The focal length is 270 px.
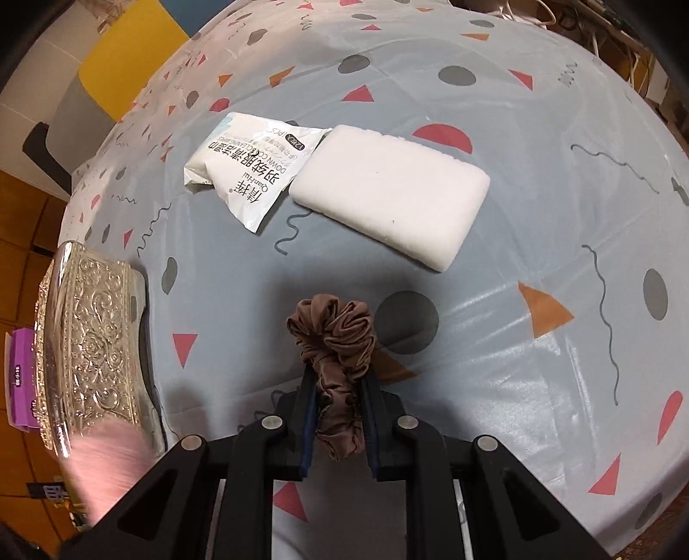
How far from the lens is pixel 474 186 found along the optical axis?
4.12 inches

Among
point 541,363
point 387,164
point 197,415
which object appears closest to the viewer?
point 541,363

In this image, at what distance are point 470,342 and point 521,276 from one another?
0.137 ft

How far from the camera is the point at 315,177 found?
0.137m

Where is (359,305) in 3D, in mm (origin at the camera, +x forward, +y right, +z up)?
(106, 8, -2)

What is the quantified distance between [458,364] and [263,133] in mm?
188

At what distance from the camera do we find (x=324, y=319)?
0.106m

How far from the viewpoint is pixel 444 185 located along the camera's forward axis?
0.359 ft

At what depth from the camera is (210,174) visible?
0.153m

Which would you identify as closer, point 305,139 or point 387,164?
point 387,164

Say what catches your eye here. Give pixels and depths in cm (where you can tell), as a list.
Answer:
- white printed sachet (254, 168): 15.2 cm
- white sponge block (392, 194): 11.8 cm
- brown scrunchie (334, 340): 10.4 cm
- ornate gold box (91, 345)
- patterned tablecloth (538, 224): 10.6 cm

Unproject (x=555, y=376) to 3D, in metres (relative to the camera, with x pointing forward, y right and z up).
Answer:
(0.090, 0.103, -0.036)

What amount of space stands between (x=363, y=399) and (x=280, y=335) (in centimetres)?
6.7

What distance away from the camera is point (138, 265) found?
0.217 metres

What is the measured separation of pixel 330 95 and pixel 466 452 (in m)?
0.249

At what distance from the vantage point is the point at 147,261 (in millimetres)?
210

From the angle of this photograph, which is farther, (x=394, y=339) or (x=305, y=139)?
(x=305, y=139)

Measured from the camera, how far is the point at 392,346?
12.2 cm
